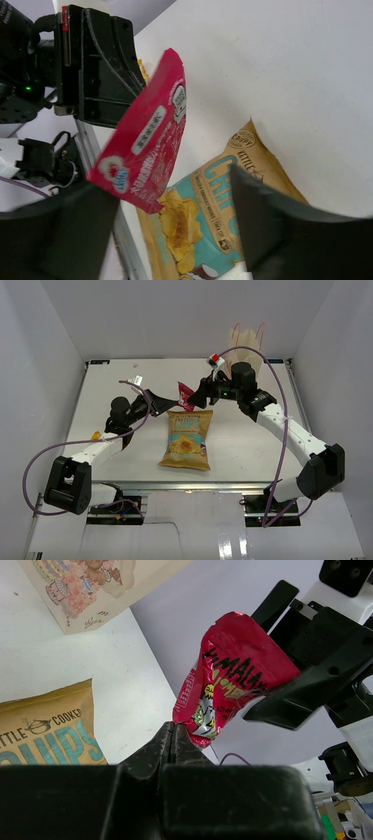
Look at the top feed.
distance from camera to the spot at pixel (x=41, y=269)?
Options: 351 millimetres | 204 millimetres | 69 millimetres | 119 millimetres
69 millimetres
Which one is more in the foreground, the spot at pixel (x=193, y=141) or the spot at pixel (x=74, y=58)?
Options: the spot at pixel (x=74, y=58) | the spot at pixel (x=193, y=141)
the spot at pixel (x=74, y=58)
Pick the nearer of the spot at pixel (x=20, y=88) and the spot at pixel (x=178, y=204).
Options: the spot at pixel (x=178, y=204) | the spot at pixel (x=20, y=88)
the spot at pixel (x=20, y=88)
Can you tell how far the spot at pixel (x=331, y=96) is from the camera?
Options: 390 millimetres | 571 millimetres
390 millimetres
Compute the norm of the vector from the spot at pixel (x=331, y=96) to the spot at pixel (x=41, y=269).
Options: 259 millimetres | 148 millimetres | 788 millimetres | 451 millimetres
451 millimetres
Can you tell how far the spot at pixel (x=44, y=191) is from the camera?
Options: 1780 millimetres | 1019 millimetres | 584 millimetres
584 millimetres
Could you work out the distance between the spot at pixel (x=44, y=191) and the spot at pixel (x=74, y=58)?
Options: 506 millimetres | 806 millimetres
506 millimetres
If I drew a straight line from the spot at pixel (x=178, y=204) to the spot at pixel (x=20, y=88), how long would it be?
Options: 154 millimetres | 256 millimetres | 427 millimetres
256 millimetres
